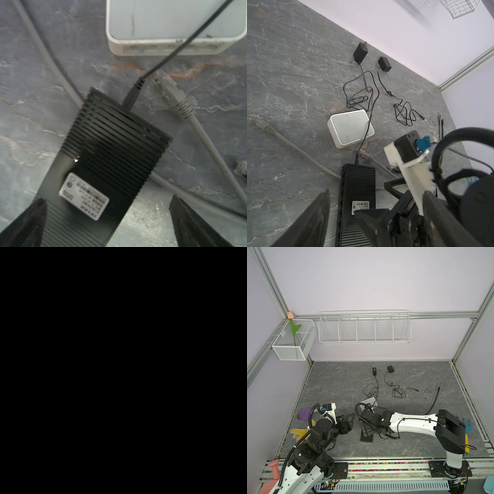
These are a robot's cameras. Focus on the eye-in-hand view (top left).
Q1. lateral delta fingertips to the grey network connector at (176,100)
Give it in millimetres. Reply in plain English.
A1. For the fingers to line up with the grey network connector at (176,100), the hand should shift 62 mm to the right.

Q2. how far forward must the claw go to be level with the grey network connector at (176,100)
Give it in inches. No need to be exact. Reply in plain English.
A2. In the gripper's forward direction, the gap from the tips to the grey network connector at (176,100) measures 2 in.

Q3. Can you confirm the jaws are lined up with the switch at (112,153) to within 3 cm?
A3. Yes.

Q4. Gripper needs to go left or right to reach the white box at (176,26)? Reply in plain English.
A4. From the hand's current position, the white box at (176,26) is to the right.

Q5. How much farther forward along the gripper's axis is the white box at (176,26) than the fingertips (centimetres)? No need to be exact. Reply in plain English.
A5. Projected onto the approach axis, the distance from the fingertips to the white box at (176,26) comes to 7 cm.

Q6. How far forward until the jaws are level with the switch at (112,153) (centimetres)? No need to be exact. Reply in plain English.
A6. Along the tool axis, the switch at (112,153) sits beyond the tool tip by 3 cm.

